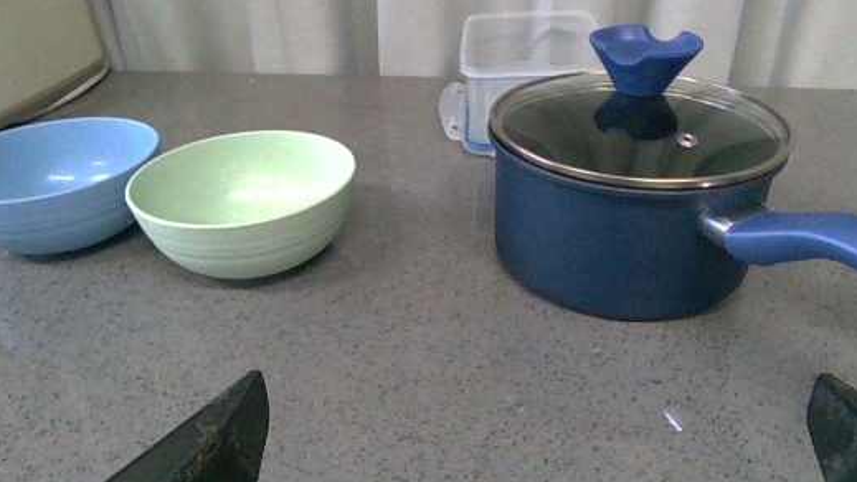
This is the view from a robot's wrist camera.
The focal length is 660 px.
In a vertically flipped version of this photo, is the green bowl at 241,205 on the right or left?
=> left
I want a half-size crop that excludes the green bowl at 241,205. Which half do I discard, left or right?
=> left
